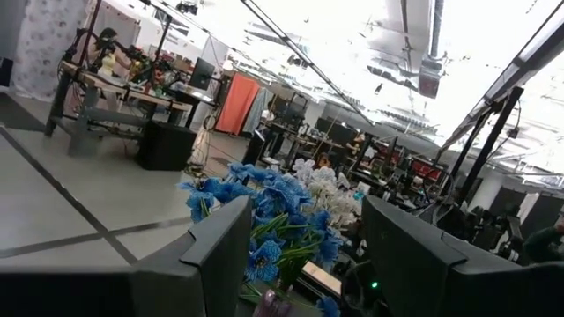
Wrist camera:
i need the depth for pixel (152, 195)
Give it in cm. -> 290.2cm
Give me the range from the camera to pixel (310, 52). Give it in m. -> 5.434m
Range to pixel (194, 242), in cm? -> 6.8cm
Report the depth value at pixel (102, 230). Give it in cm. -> 206.0cm
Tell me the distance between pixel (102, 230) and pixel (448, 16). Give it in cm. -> 395.7cm
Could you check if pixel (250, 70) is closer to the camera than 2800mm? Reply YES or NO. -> NO
